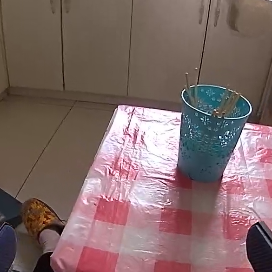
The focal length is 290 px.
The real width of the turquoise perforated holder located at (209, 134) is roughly 114 mm.
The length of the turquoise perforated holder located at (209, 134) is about 196 mm.
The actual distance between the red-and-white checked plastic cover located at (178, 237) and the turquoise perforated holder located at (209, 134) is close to 184 mm.
